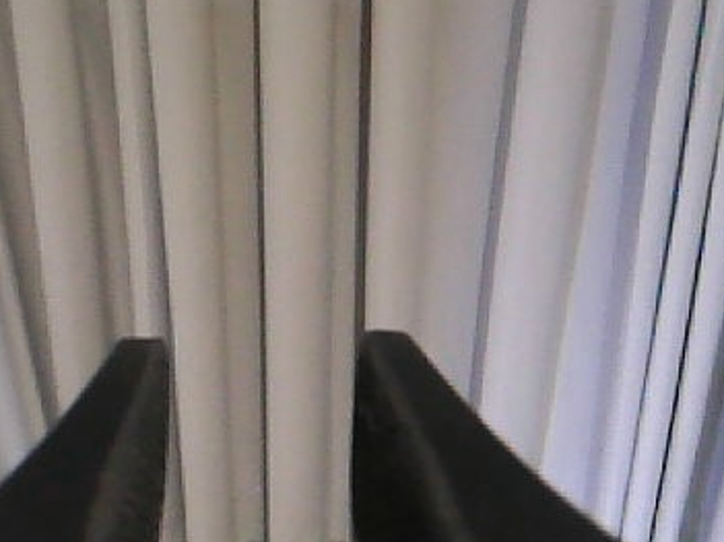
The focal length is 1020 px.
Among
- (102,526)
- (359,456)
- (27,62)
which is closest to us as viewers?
(102,526)

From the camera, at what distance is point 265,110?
100.7 centimetres

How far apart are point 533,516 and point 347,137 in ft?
3.282

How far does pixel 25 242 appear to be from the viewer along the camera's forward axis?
3.552 ft

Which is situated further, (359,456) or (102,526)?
(359,456)

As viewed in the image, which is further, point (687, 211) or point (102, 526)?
point (687, 211)

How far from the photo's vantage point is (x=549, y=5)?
0.982 metres

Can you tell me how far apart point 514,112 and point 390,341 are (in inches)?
37.41

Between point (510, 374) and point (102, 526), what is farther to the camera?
point (510, 374)

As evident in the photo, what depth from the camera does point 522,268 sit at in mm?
1136

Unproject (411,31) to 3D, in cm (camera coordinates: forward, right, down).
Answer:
(97.2, 4.9, -23.1)

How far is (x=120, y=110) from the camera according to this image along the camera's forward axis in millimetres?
994

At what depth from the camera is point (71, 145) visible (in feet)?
3.361

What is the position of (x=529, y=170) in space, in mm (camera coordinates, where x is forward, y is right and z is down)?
(1073, 174, -106)

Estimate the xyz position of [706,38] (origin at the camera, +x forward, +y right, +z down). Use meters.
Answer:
(1.017, 0.336, -0.230)

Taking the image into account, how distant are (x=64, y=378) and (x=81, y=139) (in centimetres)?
29.7

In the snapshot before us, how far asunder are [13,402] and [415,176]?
53.9 centimetres

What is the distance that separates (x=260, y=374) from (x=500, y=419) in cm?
29.1

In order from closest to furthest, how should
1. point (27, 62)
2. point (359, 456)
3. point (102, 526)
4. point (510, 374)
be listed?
point (102, 526) → point (359, 456) → point (27, 62) → point (510, 374)

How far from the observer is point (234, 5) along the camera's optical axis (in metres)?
0.979

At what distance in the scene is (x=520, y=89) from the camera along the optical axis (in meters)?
1.026

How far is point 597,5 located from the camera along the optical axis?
1.005 meters

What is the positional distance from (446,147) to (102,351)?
0.464 meters
